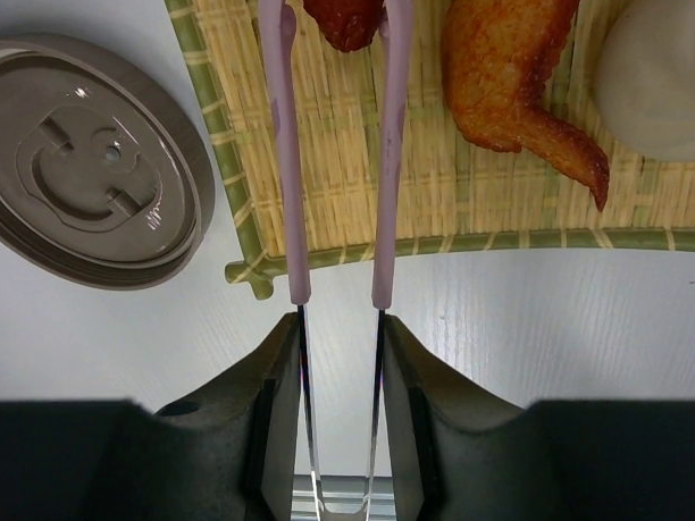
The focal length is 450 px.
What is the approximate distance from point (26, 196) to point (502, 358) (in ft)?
0.848

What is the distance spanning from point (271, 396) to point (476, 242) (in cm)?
13.7

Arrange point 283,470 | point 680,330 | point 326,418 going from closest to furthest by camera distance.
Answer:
1. point 283,470
2. point 680,330
3. point 326,418

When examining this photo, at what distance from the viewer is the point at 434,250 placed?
7.79 inches

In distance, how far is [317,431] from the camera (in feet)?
1.045

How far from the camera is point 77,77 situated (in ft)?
0.565

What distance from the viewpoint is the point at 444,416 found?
0.218 feet

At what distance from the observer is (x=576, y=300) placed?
0.221 metres

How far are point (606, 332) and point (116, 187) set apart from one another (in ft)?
0.839

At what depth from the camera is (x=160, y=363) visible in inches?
11.40

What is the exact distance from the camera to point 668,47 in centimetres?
12.0

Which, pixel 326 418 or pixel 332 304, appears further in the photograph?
pixel 326 418

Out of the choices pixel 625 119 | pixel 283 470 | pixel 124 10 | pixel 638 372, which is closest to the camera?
pixel 283 470

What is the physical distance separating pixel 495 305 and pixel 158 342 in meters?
0.202

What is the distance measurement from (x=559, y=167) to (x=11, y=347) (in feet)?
1.134

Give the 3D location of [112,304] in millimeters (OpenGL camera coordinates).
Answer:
(-138, -26, -259)

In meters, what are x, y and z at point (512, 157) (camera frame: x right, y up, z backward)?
(0.065, 0.040, -0.174)

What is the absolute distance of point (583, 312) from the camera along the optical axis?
8.86 inches

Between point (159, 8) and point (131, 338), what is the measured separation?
195mm

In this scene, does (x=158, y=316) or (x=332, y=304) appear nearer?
(x=332, y=304)

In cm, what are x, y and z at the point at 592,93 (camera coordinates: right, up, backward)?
(8.6, 5.9, -15.6)

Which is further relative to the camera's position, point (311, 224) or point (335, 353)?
point (335, 353)

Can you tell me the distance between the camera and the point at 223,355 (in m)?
0.277
